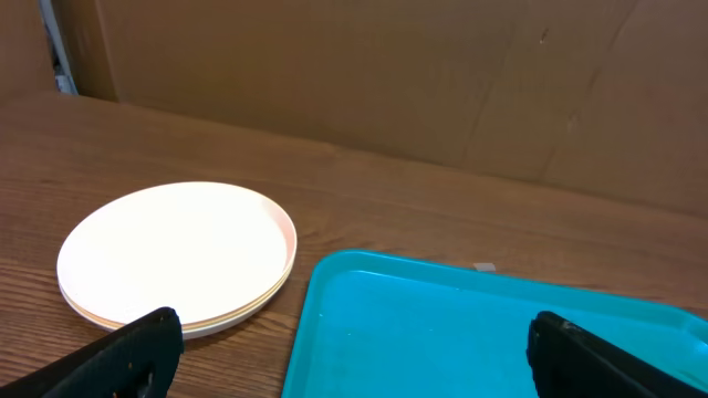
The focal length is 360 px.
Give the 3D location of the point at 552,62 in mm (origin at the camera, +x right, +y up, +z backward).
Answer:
(286, 200, -519)

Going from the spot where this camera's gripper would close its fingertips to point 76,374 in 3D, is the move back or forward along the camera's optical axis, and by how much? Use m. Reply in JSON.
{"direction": "back", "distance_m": 0.034}

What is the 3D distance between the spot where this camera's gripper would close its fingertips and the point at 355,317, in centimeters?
21.9

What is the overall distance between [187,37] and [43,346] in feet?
1.616

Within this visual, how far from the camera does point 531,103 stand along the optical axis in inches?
21.84

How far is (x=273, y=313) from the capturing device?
0.975 feet

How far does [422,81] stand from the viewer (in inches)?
21.79

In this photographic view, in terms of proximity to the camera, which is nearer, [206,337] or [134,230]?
[206,337]

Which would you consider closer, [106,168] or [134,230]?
[134,230]

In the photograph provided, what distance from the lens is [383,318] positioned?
0.308 m

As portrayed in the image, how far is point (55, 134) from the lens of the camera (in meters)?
0.489

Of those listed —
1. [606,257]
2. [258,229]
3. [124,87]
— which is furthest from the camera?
[124,87]

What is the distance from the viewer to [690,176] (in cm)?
59.7

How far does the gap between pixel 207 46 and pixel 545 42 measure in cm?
51.3

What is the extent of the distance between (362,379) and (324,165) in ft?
1.129

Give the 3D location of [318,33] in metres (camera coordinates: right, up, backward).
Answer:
(-0.057, 0.247, -0.533)

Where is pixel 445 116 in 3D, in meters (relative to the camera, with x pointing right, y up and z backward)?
(0.144, 0.135, -0.581)

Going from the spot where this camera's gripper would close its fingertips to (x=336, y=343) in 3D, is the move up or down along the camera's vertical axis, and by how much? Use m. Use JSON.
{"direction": "down", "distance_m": 0.078}

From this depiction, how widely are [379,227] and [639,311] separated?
0.280 m

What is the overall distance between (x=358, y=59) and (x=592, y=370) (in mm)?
538

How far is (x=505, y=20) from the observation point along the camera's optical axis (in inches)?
19.47

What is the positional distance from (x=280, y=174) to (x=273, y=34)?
0.724 feet

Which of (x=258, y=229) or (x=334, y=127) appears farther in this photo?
(x=334, y=127)

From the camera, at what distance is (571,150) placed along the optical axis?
1.941 ft

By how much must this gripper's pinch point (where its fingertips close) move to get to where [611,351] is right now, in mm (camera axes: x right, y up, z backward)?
(52, 4, 25)

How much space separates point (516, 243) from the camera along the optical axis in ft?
1.470

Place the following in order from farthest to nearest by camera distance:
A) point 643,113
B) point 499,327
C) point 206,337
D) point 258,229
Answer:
point 643,113 → point 258,229 → point 499,327 → point 206,337
